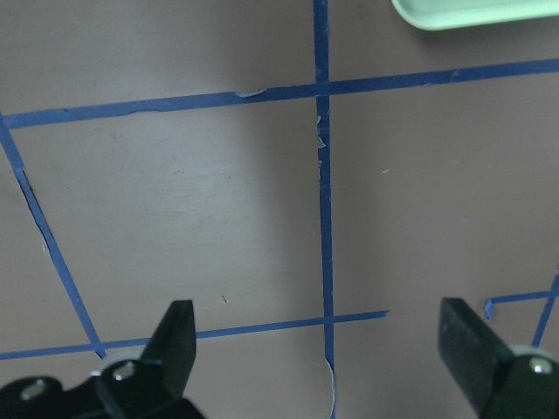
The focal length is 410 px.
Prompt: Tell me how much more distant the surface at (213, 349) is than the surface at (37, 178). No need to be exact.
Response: Something like 110 millimetres.

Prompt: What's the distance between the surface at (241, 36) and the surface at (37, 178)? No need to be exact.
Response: ~195 millimetres

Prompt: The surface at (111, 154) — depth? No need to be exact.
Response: Maybe 315 millimetres.

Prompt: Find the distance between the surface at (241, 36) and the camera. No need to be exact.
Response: Depth: 280 millimetres.

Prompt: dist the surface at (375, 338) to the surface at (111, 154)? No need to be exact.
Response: Around 320 millimetres, point to point.

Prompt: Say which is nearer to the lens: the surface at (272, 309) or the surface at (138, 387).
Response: The surface at (138, 387) is in front.

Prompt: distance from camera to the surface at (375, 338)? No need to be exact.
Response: I'd estimate 441 millimetres.

